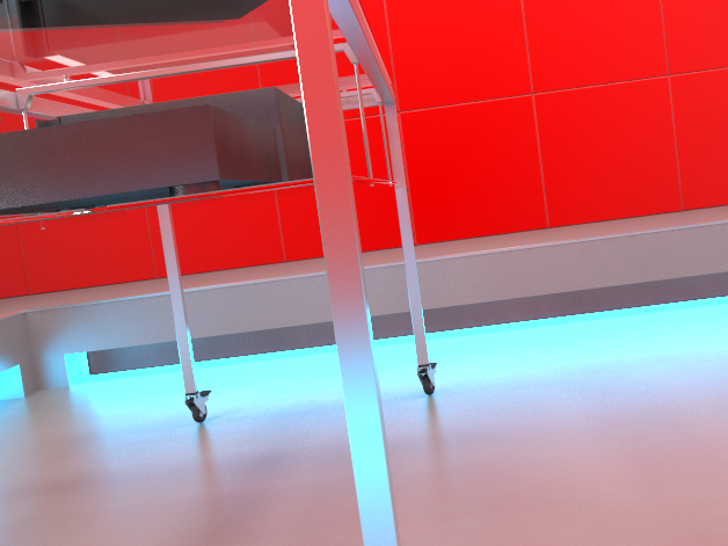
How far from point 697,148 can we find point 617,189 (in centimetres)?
32

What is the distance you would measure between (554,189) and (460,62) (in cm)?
59

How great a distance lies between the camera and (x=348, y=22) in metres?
1.13

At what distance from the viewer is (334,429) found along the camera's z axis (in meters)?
2.09

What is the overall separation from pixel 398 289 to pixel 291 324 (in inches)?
13.4

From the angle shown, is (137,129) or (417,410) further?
(417,410)

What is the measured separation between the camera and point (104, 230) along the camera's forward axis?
394 cm

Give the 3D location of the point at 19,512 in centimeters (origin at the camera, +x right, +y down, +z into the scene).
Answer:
(-59, 41, 178)

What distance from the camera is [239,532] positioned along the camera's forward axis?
1.50 meters

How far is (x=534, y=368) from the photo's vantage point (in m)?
2.45

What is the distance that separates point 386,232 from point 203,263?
2.32 feet

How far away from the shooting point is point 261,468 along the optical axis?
1.85 meters

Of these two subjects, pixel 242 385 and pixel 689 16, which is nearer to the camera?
pixel 242 385

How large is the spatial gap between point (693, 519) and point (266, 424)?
112cm

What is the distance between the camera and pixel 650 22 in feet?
12.3

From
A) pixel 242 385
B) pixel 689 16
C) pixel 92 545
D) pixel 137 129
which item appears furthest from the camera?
pixel 689 16

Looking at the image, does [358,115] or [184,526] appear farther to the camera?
[358,115]

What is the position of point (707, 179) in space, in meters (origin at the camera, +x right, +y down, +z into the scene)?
(1.27, -0.35, 3.77)

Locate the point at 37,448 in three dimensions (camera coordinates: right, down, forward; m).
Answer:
(-0.73, 0.39, 2.31)

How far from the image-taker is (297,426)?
2.17 m

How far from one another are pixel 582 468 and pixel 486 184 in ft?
7.68

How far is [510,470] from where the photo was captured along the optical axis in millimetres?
1627

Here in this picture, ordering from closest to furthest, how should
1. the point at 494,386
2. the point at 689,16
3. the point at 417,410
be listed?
the point at 417,410
the point at 494,386
the point at 689,16
